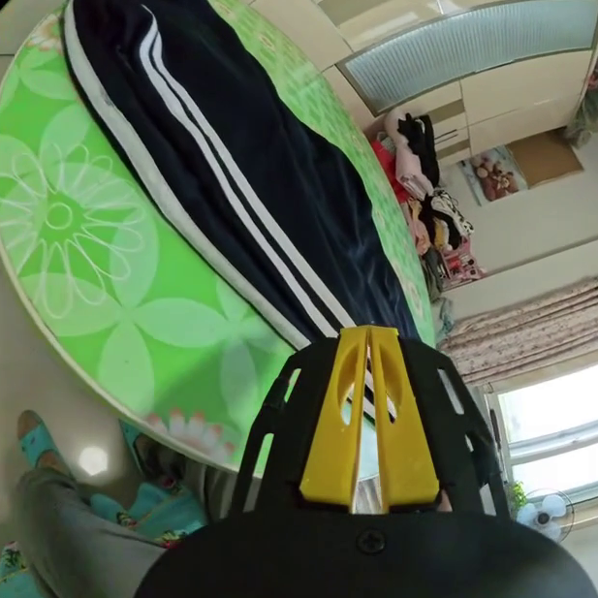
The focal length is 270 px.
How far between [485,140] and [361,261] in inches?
93.58

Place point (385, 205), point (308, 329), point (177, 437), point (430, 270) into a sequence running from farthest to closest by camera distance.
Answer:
1. point (430, 270)
2. point (385, 205)
3. point (308, 329)
4. point (177, 437)

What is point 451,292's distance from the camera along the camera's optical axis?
2327 millimetres

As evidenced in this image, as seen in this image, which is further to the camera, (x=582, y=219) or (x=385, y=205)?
(x=582, y=219)

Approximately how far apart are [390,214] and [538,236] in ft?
7.05

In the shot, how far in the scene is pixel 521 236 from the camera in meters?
1.98

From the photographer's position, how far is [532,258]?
6.220 feet

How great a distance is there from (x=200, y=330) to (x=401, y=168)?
5.382 ft

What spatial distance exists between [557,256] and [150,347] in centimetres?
290.9

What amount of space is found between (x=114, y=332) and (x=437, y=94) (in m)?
2.02

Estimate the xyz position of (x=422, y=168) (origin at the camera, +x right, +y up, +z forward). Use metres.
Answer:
(0.732, 0.853, 1.500)

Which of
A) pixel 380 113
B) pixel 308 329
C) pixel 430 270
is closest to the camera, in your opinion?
pixel 308 329

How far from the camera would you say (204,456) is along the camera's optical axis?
0.17 metres

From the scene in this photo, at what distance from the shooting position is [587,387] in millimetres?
1664

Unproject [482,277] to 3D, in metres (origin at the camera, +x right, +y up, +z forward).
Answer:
(1.706, 0.246, 2.174)

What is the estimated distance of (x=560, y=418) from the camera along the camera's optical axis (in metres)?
1.85

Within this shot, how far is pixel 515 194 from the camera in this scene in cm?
202.3

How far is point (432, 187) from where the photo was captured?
5.582ft

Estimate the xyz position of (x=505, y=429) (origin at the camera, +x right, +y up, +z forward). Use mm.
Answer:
(2227, -1418, 2155)

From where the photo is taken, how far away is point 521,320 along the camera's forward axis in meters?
1.74

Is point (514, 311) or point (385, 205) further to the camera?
point (514, 311)

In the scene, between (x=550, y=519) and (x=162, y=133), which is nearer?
(x=162, y=133)

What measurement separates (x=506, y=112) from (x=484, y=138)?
1.123ft
